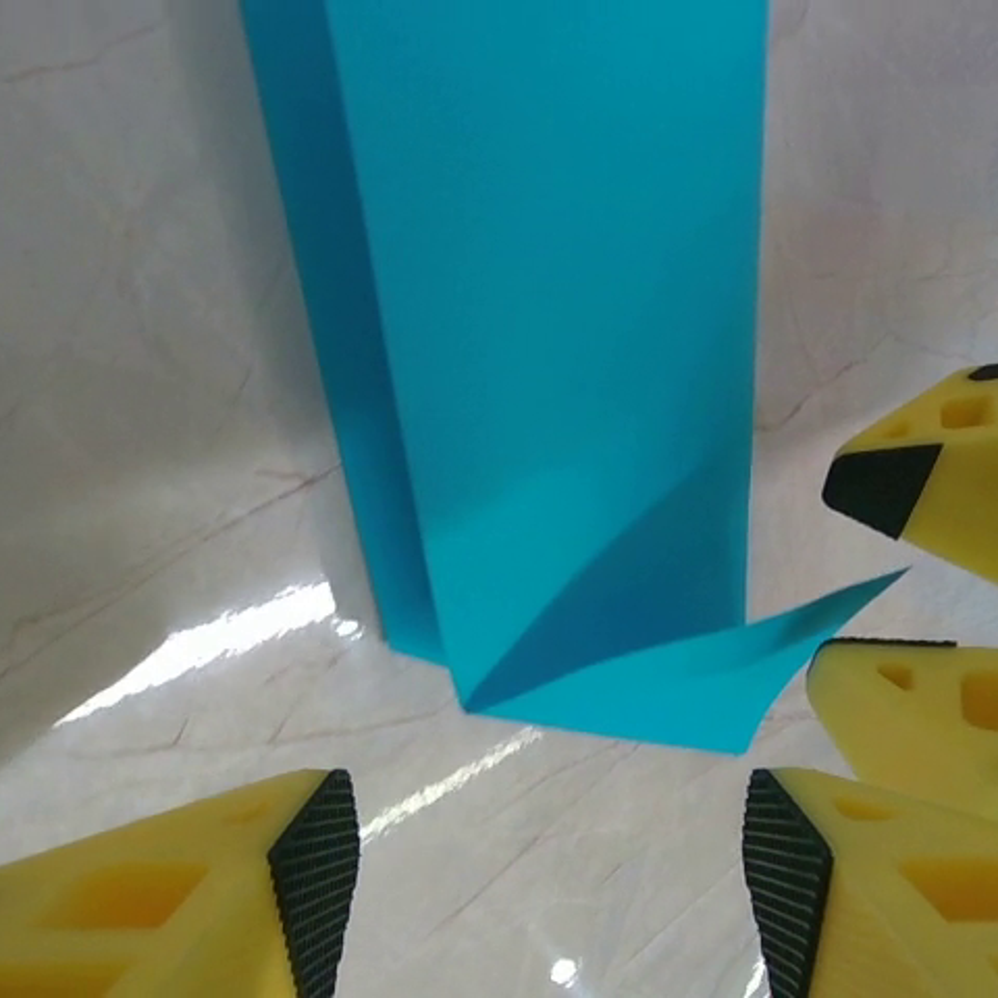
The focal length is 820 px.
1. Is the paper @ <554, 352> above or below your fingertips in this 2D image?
above
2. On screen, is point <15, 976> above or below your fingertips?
below
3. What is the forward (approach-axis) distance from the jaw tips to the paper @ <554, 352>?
roughly 2.2 inches
